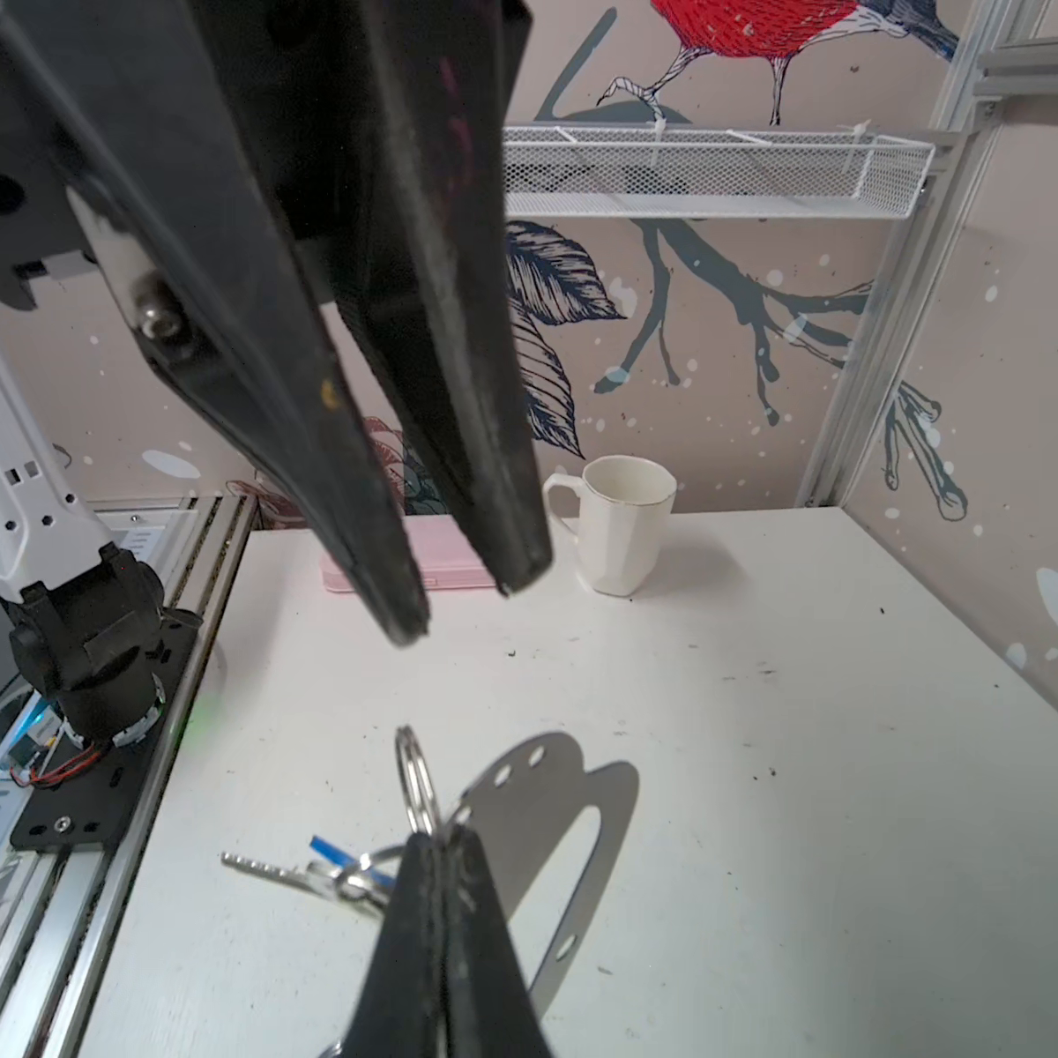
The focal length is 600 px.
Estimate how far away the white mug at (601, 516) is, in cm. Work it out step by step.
Actual span: about 12.1 cm
Endpoints: (583, 581), (619, 455)
Apparent span = sqrt((619 - 583)^2 + (581 - 455)^2) = 131 px
Depth = focal length * actual span / apparent span = 600 * 12.1 / 131 = 55.4 cm
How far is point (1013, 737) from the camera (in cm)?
46.3
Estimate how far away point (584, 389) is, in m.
0.698
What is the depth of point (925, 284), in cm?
62.7
